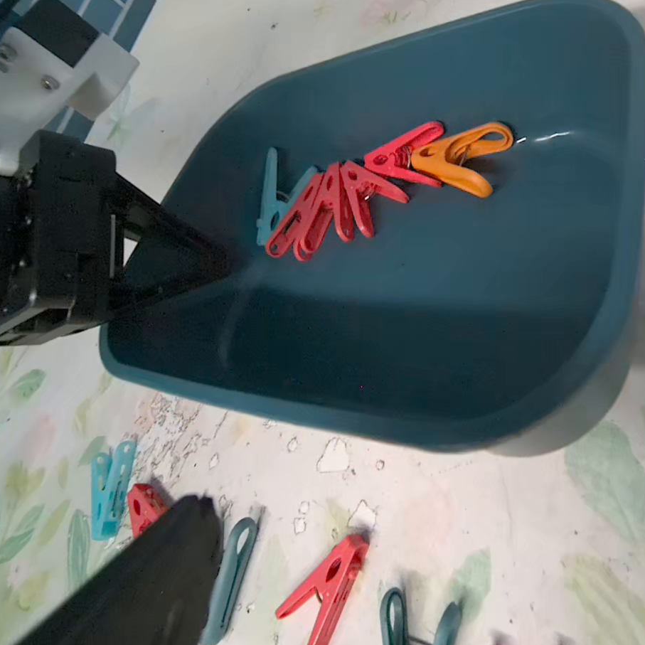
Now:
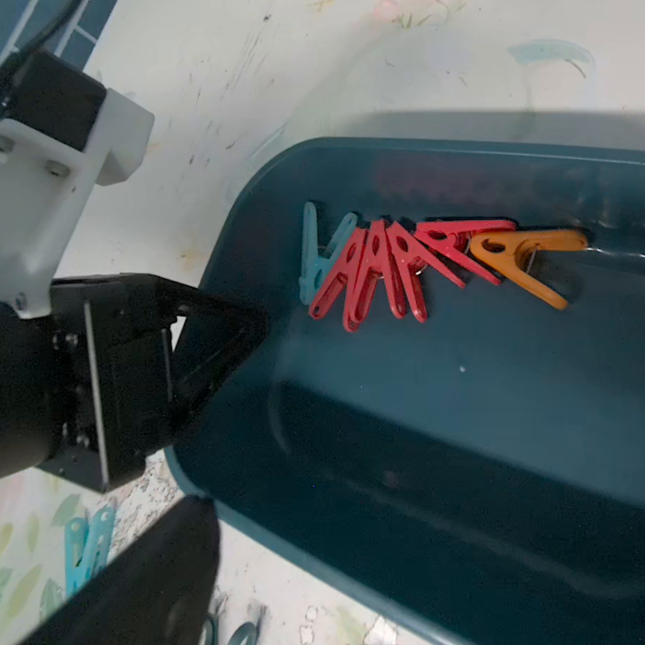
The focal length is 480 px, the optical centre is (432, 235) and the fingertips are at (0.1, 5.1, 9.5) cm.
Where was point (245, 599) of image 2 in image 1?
[247, 503]
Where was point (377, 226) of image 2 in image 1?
[332, 168]
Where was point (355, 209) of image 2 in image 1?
[316, 163]
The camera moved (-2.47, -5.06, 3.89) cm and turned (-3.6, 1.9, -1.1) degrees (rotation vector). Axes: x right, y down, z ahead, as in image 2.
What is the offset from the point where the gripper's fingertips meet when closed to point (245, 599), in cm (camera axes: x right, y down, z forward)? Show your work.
In image 1: (247, 503)
Lens distortion: small
Without the rotation = (247, 503) rotated by (3.6, -1.9, 1.1) degrees = (230, 464)
Disparity in y = 464 - 599 = -135 px
Pixels from centre = 464 - 235 = 229 px
Depth = (focal length × move down - pixels from centre × move ahead) / disparity = (480 × (-5.06) - 229 × 3.89) / (-135) = (-2428.8 - 890.81) / (-135) = -3319.61 / (-135) = 24.6 cm
Right of the camera ≈ -9.7 cm
Down from the camera ≈ 17.5 cm
Offset = (right, down, depth) - fingertips = (-9.7, 17.5, 24.6) - (0.1, 5.1, 9.5) = (-9.8, 12.4, 15.1) cm
Between the fingers? no
